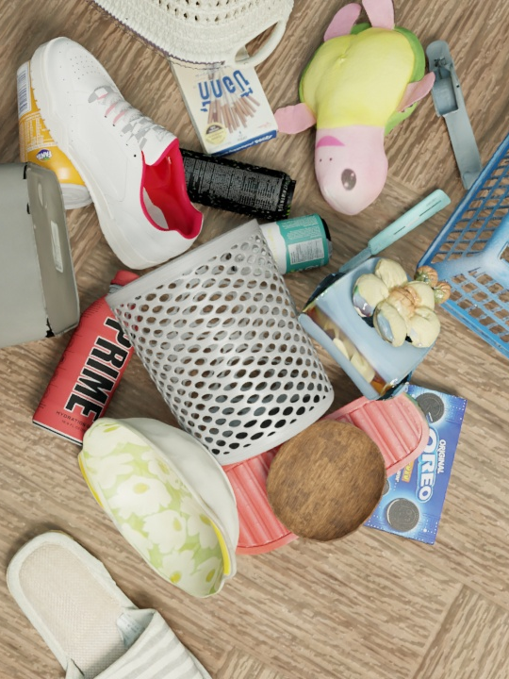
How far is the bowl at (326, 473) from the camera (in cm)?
80.2
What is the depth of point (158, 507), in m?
0.76
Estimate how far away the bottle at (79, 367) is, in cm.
86.1
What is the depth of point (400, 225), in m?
0.91
